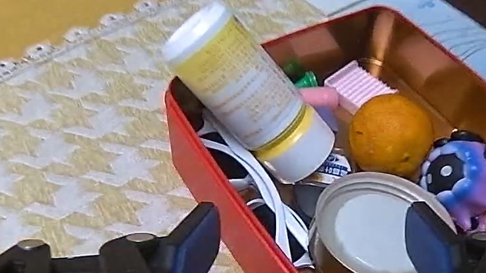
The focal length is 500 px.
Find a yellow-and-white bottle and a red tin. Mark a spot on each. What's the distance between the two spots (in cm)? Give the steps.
Yellow-and-white bottle: at (244, 90), depth ≈ 26.0 cm
Red tin: at (244, 236), depth ≈ 23.8 cm
Gap across the image ≈ 7.2 cm
Depth gap = 26.0 - 23.8 = 2.2 cm
Total distance = sqrt(gap across the image^2 + depth gap^2) = sqrt(7.2^2 + 2.2^2) = 7.5 cm
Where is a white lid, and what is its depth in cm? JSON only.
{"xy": [371, 236], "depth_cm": 24.6}
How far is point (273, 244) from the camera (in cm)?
21.7
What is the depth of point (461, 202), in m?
0.267
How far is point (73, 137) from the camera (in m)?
0.315
